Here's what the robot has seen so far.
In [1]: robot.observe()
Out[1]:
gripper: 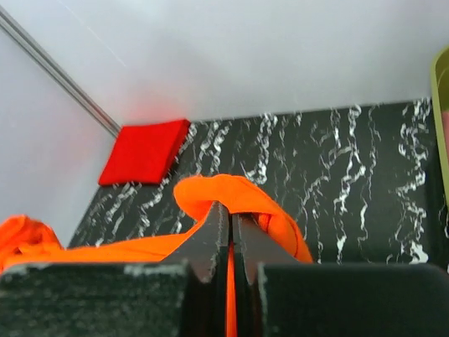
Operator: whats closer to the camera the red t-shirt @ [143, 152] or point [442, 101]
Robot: point [442, 101]
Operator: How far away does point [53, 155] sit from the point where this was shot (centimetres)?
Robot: 94.2 centimetres
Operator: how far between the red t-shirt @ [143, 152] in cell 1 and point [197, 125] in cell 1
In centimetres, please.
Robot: 17.7 centimetres
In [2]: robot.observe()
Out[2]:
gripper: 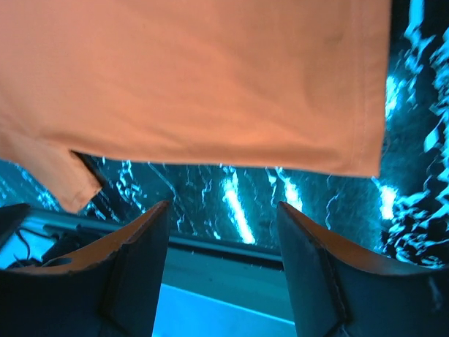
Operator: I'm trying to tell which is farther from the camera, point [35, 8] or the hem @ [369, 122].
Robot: point [35, 8]
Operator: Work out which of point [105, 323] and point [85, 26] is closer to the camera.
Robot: point [105, 323]
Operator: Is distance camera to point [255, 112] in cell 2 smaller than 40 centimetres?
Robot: yes
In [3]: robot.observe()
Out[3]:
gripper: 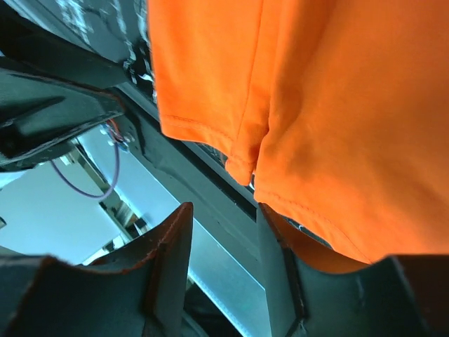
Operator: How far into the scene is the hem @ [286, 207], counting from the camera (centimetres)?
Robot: 17.9 centimetres
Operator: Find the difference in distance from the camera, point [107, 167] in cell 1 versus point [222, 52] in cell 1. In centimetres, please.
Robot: 27.4 centimetres
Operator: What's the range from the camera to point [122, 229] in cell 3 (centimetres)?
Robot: 220.8 centimetres
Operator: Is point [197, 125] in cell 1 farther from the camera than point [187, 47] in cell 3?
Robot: yes
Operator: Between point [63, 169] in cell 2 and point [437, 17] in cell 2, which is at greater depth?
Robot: point [63, 169] in cell 2
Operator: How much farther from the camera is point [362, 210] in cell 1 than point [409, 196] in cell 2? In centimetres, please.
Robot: 39.9 centimetres
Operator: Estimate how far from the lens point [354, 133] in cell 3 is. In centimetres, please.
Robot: 12.2 centimetres
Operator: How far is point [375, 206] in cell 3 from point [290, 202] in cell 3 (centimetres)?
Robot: 5.2 centimetres
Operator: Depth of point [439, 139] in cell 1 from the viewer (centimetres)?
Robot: 44.8 centimetres
